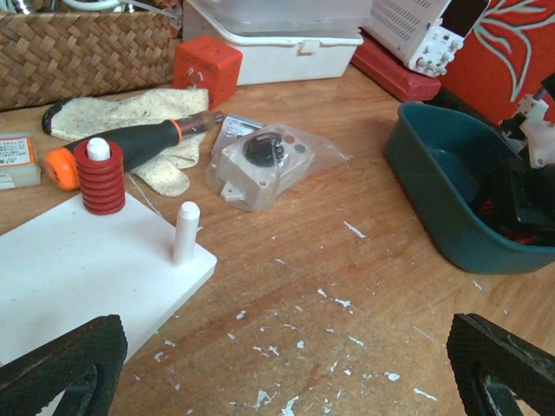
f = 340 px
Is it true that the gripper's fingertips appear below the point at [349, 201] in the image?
Yes.
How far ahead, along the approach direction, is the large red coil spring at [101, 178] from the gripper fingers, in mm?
Looks like 142 mm.
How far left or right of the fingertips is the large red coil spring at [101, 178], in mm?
From here, 126 mm left.
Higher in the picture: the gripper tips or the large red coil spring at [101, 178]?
In the picture, the large red coil spring at [101, 178] appears higher than the gripper tips.
